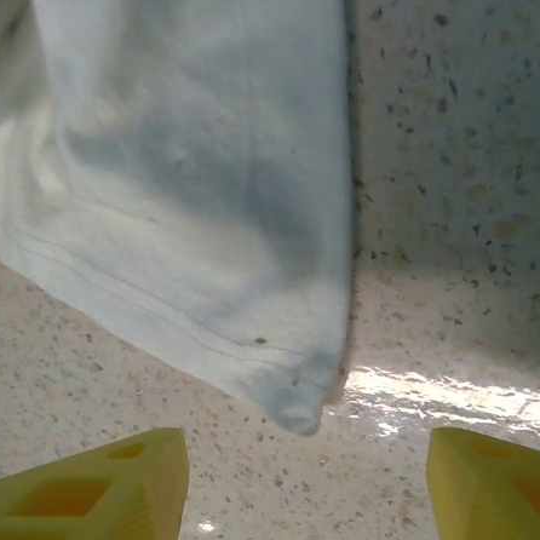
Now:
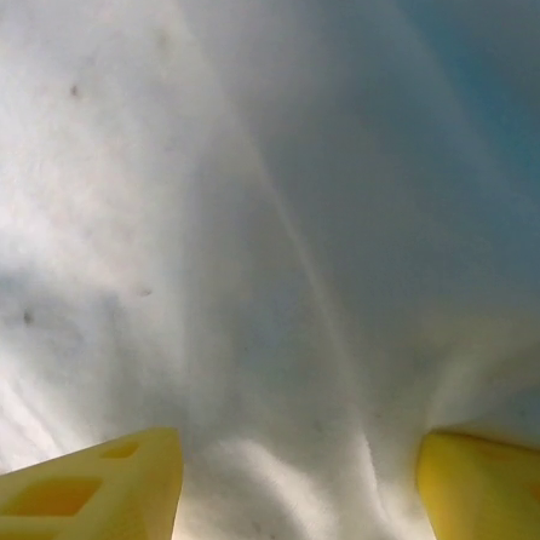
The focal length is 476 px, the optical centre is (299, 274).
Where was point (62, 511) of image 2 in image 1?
on the gripper
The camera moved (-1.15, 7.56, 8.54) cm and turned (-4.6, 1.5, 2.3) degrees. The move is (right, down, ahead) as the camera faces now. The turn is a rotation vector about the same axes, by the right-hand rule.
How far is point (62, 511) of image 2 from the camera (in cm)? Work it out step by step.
In image 1: it moves with the camera, so can't triangulate
Depth ≈ 7.2 cm
